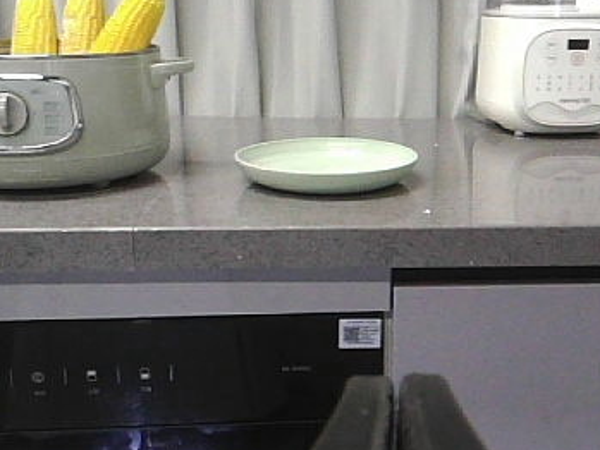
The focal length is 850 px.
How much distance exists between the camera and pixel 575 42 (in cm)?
111.5

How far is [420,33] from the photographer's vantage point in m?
1.314

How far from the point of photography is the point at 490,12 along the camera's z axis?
120.7 cm

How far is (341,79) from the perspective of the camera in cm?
135.3

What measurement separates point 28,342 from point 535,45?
727mm

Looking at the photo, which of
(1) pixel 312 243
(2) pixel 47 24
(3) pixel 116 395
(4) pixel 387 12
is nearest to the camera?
(1) pixel 312 243

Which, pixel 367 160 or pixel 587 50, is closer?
pixel 367 160

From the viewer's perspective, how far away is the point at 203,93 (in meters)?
1.368

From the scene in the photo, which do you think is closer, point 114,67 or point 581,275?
point 581,275

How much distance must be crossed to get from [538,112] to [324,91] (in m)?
0.356

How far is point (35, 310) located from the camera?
792 millimetres

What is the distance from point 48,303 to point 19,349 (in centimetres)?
5.4

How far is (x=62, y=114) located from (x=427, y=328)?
39.5 centimetres

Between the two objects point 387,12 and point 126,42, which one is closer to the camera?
point 126,42

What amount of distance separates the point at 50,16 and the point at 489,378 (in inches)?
24.68

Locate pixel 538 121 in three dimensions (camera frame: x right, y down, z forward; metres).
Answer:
(0.329, -0.144, 1.149)

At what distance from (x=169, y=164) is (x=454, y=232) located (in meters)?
0.397

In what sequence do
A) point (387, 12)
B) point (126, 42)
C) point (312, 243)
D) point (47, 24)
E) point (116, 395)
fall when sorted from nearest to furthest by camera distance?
point (312, 243), point (116, 395), point (126, 42), point (47, 24), point (387, 12)

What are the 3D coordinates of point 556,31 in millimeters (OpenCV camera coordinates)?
(342, -260, 1113)

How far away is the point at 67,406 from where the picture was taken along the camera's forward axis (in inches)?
32.33

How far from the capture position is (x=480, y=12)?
129.4 cm

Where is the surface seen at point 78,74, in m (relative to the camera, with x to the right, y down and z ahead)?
(-0.206, -0.142, 0.836)

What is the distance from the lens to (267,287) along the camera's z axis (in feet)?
2.569
